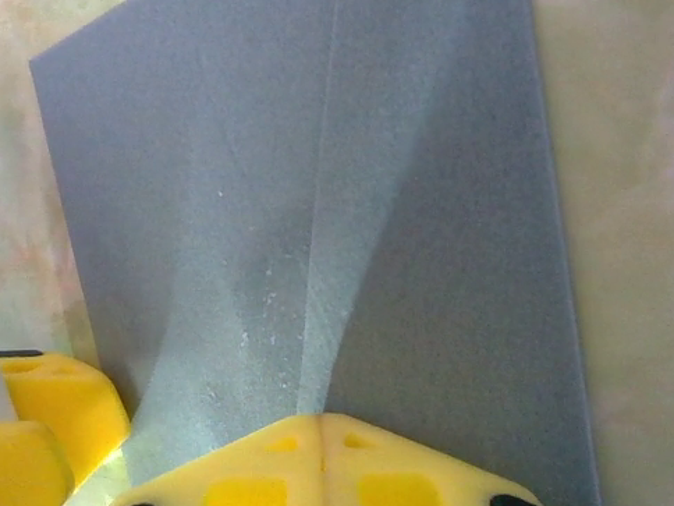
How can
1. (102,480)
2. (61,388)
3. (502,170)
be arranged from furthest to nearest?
1. (102,480)
2. (61,388)
3. (502,170)

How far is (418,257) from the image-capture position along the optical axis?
7.0 cm

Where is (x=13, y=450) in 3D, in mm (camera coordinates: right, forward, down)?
(-54, 89, 33)

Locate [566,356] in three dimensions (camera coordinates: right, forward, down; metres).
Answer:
(0.026, 0.063, 0.012)

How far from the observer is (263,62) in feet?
0.249

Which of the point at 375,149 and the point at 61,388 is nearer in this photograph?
the point at 375,149

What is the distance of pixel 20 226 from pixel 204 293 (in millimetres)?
65

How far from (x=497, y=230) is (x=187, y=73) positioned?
5.4 centimetres

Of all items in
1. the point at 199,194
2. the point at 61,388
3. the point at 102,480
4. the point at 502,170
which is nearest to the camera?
the point at 502,170

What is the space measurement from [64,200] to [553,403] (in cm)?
10.1

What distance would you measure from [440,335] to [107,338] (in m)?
0.079

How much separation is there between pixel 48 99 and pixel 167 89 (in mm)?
39

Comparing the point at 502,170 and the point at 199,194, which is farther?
the point at 199,194

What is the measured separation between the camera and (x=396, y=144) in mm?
68

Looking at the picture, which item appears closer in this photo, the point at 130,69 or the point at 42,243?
the point at 130,69

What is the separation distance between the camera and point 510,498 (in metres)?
0.066

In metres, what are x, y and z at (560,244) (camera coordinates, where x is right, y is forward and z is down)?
(0.024, 0.060, -0.001)

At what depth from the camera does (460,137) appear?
0.063 metres

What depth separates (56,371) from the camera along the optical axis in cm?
11.8

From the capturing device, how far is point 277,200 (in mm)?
80

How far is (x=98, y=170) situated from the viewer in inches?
4.08

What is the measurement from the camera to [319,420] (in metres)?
0.087

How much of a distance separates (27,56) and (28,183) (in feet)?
0.094
